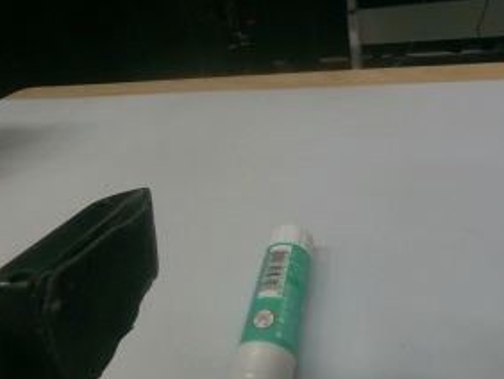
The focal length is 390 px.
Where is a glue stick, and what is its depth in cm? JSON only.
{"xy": [261, 374], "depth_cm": 14.6}
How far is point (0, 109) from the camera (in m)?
0.545
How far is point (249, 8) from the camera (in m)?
1.846
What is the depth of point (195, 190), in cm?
29.8
